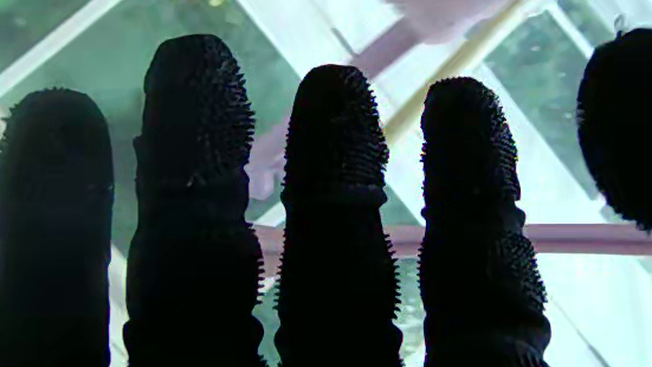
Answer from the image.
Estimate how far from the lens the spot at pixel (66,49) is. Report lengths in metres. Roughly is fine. around 0.49 meters
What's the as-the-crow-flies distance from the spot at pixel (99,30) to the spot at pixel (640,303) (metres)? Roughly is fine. around 0.59 meters
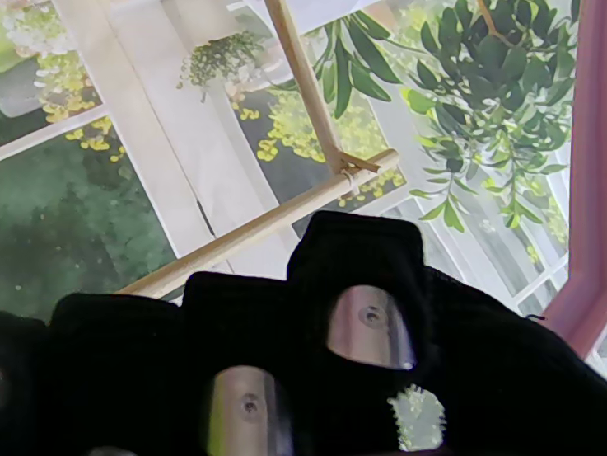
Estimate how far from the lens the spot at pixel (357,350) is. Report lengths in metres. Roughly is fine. around 0.08 meters
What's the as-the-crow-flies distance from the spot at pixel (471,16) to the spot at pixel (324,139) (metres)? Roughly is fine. around 0.40 meters
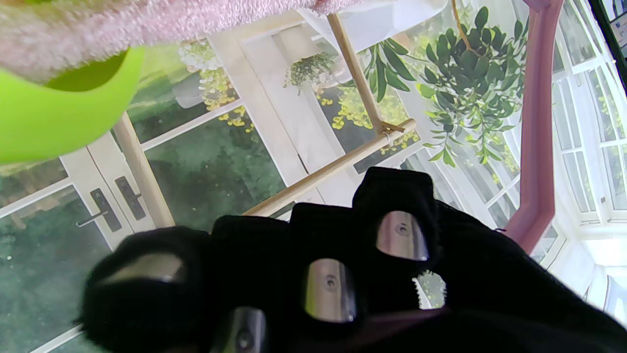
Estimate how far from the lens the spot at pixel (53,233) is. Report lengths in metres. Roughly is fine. around 0.41 meters
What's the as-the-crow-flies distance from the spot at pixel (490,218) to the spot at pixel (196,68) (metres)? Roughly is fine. around 0.66 meters
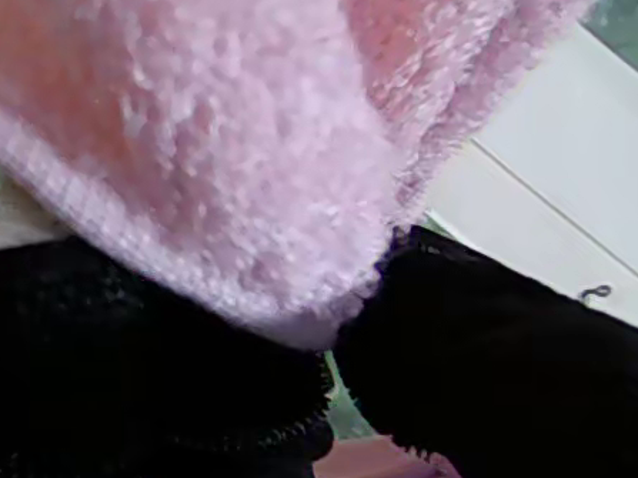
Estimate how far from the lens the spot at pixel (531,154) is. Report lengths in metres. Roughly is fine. around 0.55 meters
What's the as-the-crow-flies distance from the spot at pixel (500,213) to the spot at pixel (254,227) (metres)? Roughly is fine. around 0.47 meters
